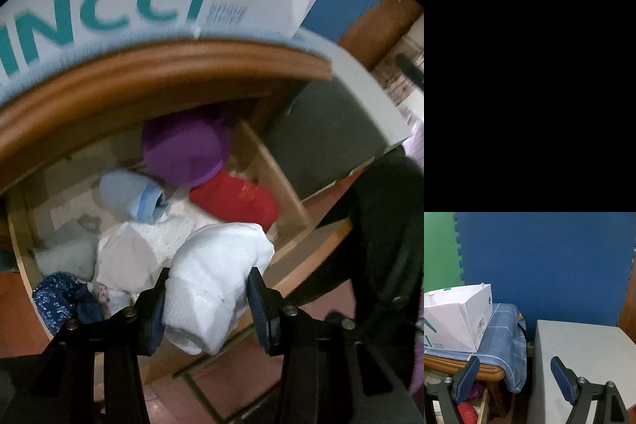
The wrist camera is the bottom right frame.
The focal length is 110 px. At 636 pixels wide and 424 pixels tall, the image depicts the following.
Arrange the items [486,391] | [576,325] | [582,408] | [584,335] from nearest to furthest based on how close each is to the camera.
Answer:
[582,408] → [486,391] → [584,335] → [576,325]

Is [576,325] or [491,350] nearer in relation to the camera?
[491,350]

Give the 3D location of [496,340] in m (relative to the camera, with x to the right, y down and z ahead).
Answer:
(-0.080, 0.053, 0.255)

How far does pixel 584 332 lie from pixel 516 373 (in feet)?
0.95

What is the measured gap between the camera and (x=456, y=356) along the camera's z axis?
0.18 m

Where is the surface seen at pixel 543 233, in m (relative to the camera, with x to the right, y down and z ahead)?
(0.075, -0.387, 0.400)

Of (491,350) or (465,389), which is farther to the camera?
(491,350)

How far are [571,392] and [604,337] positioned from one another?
1.319 ft

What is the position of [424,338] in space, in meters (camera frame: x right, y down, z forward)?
(-0.249, 0.044, 0.172)

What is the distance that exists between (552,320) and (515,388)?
0.41 m

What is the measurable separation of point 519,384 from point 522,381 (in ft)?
0.07

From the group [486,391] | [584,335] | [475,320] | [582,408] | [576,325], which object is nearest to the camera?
[582,408]

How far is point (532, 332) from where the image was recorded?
630 mm

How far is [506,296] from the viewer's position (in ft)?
1.79

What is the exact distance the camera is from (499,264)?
0.48m

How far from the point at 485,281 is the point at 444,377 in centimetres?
50.4

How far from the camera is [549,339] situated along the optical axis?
1.105ft

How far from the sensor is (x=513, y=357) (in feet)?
0.91

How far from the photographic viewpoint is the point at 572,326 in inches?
16.65

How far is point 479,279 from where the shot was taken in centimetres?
50.7

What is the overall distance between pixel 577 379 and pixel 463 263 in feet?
2.13

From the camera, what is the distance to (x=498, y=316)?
0.38 m
